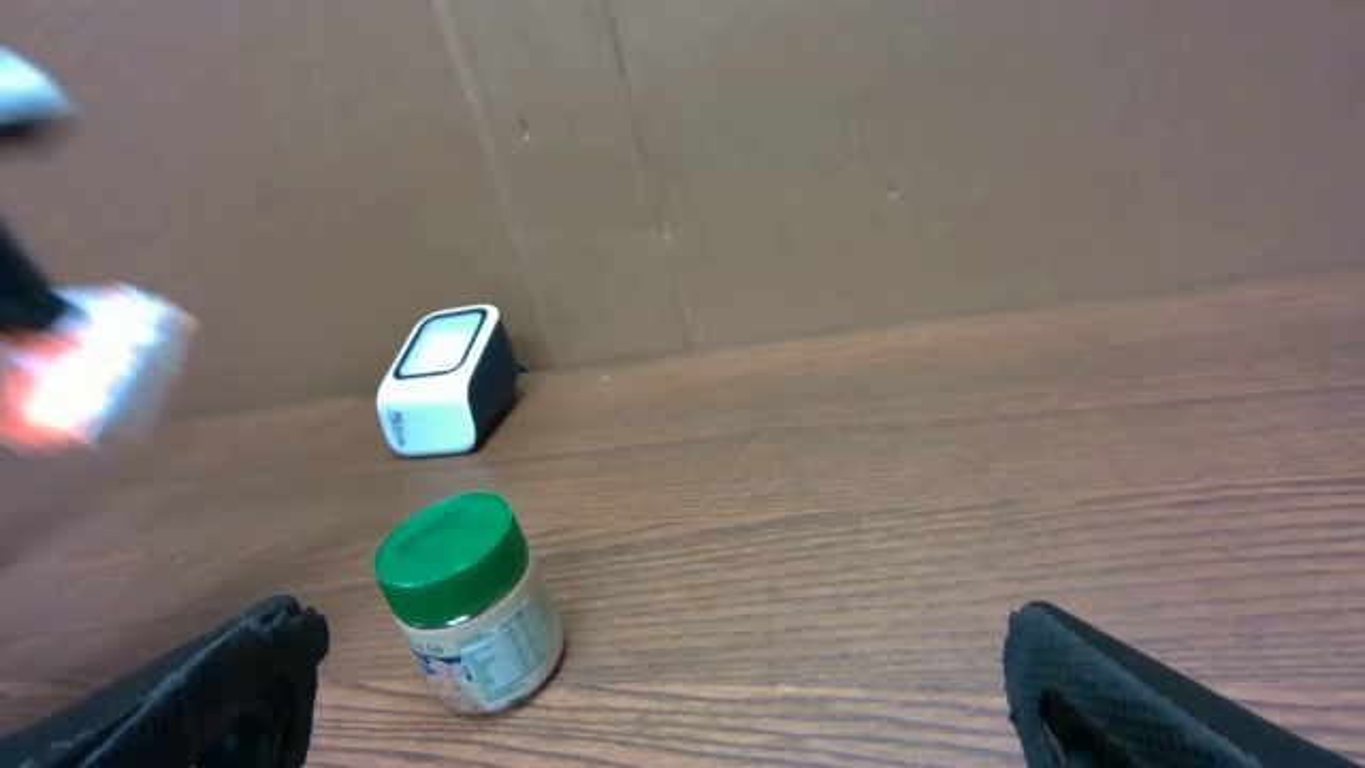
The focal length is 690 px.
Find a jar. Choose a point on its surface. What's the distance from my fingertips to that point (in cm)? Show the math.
Where the fingertips would meet: at (674, 635), depth ≈ 9.5 cm
Jar: at (457, 572), depth ≈ 29.1 cm
Forward = object depth − fingertip depth = 29.1 − 9.5 = 19.6 cm
Right of the fingertips ≈ -9.2 cm
Down from the fingertips ≈ 4.6 cm
Distance = √(forward² + right² + down²) = √(19.6² + (-9.2)² + 4.6²) = 22.1 cm
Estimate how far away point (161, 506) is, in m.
0.625
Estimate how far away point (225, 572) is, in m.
0.495
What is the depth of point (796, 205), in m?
0.581
